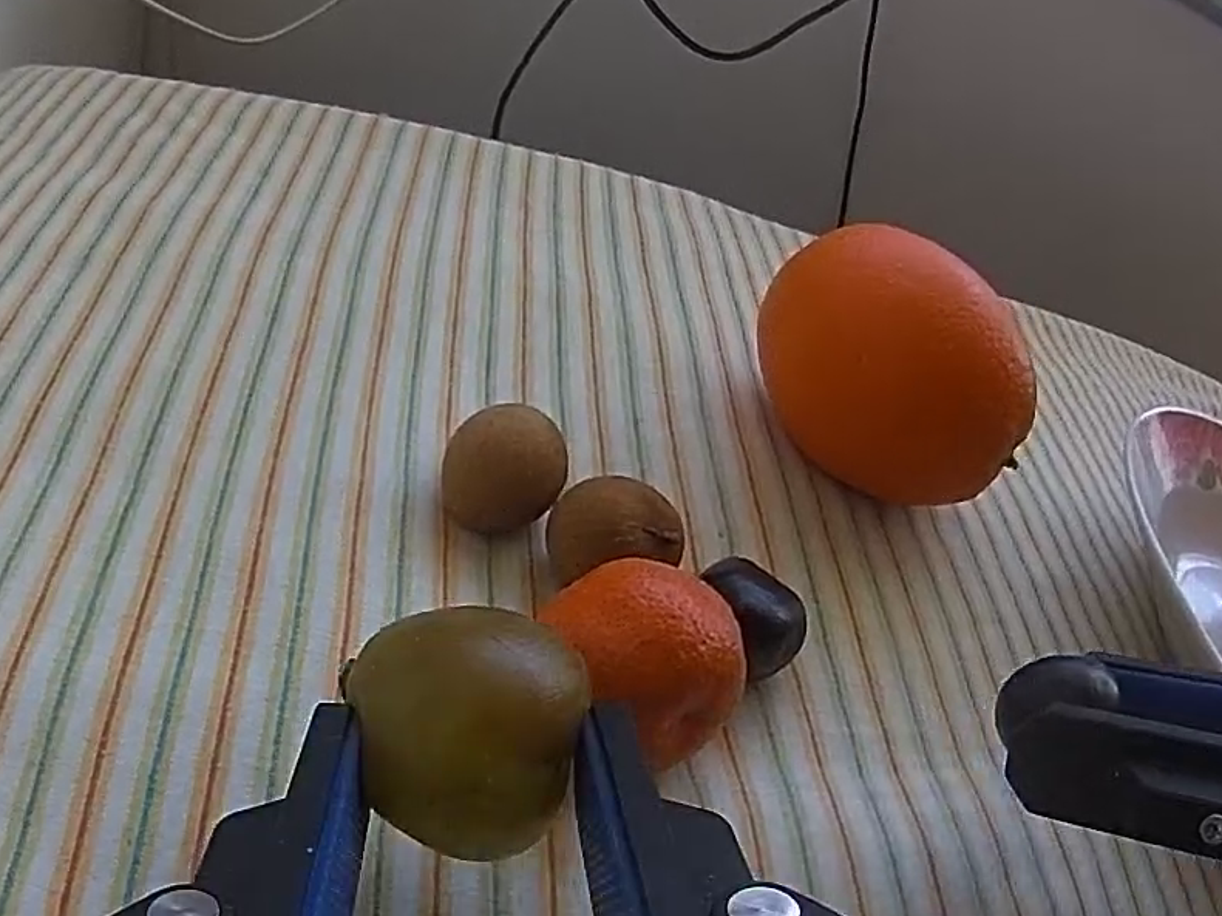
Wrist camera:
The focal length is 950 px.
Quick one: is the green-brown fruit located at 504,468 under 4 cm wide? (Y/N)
Y.

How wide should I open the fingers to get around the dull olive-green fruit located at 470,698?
Around 2.9 cm.

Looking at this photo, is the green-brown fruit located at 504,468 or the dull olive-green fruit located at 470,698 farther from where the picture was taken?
The green-brown fruit.

